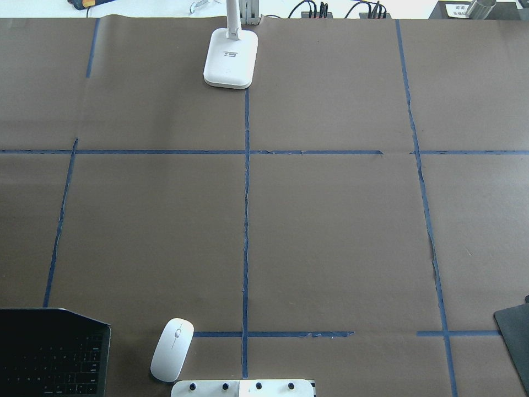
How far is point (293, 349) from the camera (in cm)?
74.5
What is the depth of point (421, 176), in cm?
87.6
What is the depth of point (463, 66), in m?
0.983
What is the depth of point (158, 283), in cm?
78.9
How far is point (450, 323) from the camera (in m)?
0.765
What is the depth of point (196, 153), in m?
0.897
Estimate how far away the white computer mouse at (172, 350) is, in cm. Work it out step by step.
Opposite edges: (161, 380), (182, 319)
Actual size ≈ 11.7 cm
Apparent size = √((182 − 161)² + (380 − 319)²) = 65 px
Focal length ≈ 390 px
Depth = focal length × actual size / apparent size = 390 × 11.7 / 65 = 70.2 cm
